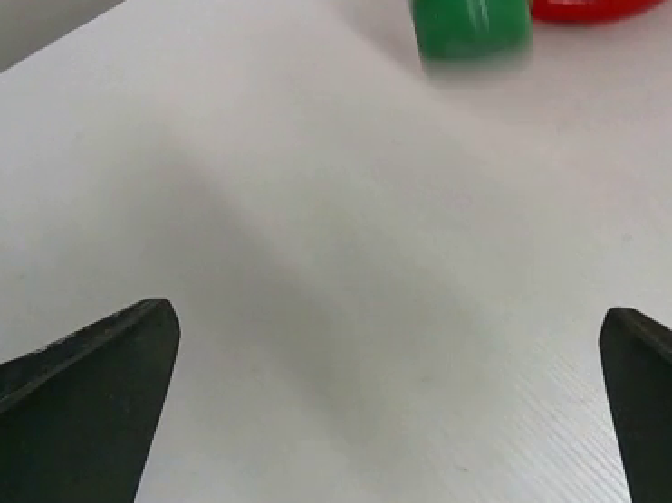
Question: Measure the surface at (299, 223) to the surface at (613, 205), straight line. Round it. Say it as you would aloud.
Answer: eight inches

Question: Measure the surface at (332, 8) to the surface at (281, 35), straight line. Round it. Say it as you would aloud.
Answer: two inches

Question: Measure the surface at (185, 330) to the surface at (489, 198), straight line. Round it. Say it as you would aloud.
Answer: eight inches

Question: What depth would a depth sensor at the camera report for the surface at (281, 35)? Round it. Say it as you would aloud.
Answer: twenty-three inches

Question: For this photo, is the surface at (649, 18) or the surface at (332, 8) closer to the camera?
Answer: the surface at (649, 18)

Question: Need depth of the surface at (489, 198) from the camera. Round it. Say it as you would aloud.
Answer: seventeen inches

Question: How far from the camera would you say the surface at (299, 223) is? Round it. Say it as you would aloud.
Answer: eighteen inches

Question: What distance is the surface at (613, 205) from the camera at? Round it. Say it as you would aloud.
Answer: sixteen inches

